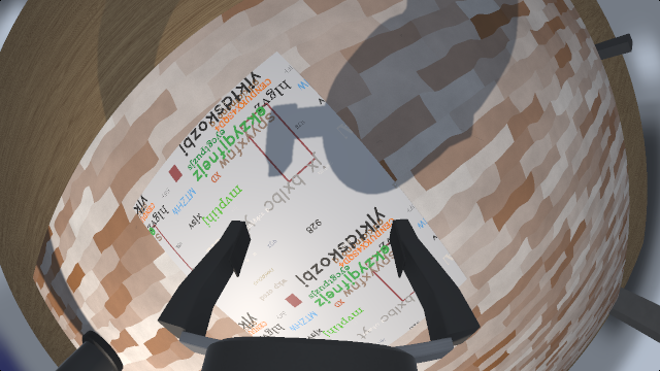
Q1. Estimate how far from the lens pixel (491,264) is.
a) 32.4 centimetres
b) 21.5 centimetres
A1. b)

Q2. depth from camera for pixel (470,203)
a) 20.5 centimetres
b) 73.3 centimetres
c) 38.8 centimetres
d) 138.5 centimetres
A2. a)

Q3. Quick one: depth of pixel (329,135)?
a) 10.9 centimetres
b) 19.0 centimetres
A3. b)

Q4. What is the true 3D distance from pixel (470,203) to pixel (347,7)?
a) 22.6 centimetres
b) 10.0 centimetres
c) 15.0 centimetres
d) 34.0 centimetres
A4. a)

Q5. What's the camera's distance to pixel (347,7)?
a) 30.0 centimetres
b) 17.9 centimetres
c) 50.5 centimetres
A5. b)

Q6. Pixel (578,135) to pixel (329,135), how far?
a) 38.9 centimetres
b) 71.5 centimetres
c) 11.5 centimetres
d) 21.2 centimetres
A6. a)

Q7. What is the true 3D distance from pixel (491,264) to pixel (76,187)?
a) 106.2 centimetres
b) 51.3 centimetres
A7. b)

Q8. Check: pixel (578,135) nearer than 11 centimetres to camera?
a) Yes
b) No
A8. b)

